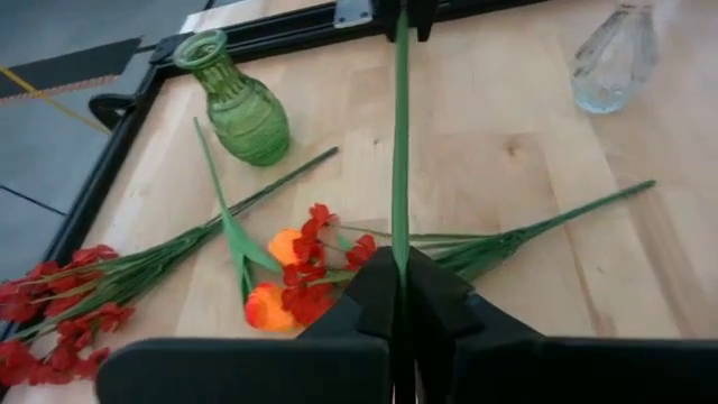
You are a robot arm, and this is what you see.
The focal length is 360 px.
Operator: What's the camera's distance to point (653, 37)? Measure in cm.
Robot: Roughly 28cm.
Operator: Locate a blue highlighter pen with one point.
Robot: No blue highlighter pen visible.
Operator: Is a green vase visible?
Robot: Yes.
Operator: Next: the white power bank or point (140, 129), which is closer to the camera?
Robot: Not in frame.
Operator: Depth of point (672, 306) from the viewer? Measure in cm.
Robot: Roughly 24cm.
